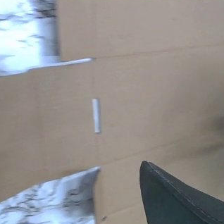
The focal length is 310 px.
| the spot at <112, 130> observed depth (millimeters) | 269 |
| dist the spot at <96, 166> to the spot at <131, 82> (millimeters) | 80 |
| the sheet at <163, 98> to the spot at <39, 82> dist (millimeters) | 127 |
